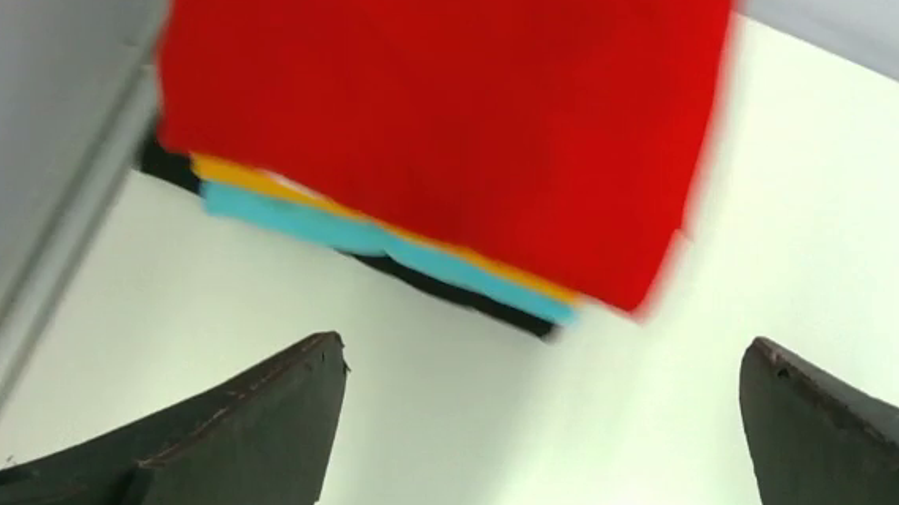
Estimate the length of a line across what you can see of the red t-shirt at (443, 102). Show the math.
True span ≈ 25.4 cm
Edge pixels: (156, 64), (707, 137)
Apparent span = √((707 − 156)² + (137 − 64)²) = 556 px
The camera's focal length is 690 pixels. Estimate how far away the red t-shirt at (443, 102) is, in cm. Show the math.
Distance from the camera = focal length × true span / apparent span = 690 × 25.4 / 556 = 31.5 cm
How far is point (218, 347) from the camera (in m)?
0.391
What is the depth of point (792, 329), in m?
0.452
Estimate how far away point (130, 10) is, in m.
0.434
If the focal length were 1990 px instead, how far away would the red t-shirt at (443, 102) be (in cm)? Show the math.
Distance from the camera = focal length × true span / apparent span = 1990 × 25.4 / 556 = 90.9 cm
